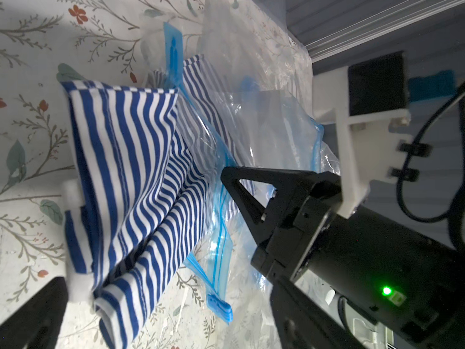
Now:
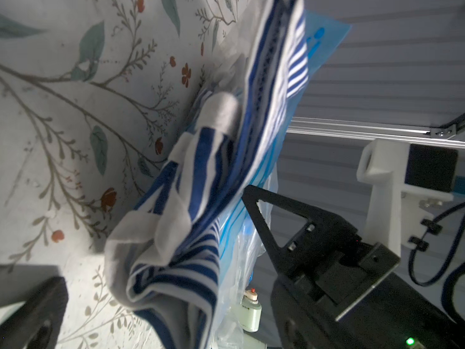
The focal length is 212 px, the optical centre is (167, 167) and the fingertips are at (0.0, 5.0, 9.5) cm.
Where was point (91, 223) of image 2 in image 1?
[66, 257]
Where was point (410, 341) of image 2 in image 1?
[387, 291]
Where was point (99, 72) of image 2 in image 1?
[29, 169]
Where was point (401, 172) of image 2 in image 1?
[344, 105]
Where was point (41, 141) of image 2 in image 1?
[6, 229]
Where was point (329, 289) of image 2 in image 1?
[276, 255]
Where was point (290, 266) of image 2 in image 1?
[265, 236]
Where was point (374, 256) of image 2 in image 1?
[303, 214]
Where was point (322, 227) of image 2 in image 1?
[285, 190]
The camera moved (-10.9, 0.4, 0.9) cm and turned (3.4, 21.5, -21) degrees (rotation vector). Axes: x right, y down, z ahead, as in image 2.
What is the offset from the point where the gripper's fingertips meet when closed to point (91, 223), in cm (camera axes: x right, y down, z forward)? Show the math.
Same point in image 1: (66, 257)
Lens distortion: small
Without the rotation = (66, 257) rotated by (-3.4, -21.5, 21) degrees = (-109, 231)
Shift in x = -109 - 91 = -200 px
Pixels from centre = -109 - 167 = -276 px
Depth = (focal length * move right - pixels from centre * move ahead) / shift = (212 * (-10.9) - (-276) * 0.9) / (-200) = (-2310.8 - (-248.4)) / (-200) = -2062.4 / (-200) = 10.3 cm
Right of the camera ~ -3.7 cm
Down from the camera ~ 2.5 cm
From the fingertips = (right, down, depth) - fingertips = (-3.7, 2.5, 10.3) - (0.0, 5.0, 9.5) = (-3.7, -2.5, 0.8) cm
Between the fingers? no
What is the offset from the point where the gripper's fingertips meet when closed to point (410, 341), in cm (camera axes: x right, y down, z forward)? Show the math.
Same point in image 1: (387, 291)
Lens distortion: small
Without the rotation = (387, 291) rotated by (-3.4, -21.5, 21) degrees = (225, 325)
Shift in x = 225 - 410 = -185 px
Pixels from centre = 225 - 167 = 58 px
Depth = (focal length * move right - pixels from centre * move ahead) / shift = (212 * (-10.9) - 58 * 0.9) / (-185) = (-2310.8 - 52.2) / (-185) = -2363 / (-185) = 12.8 cm
Right of the camera ~ 14.8 cm
Down from the camera ~ 9.9 cm
From the fingertips = (right, down, depth) - fingertips = (14.8, 9.9, 12.8) - (0.0, 5.0, 9.5) = (14.8, 4.9, 3.3) cm
Between the fingers? no
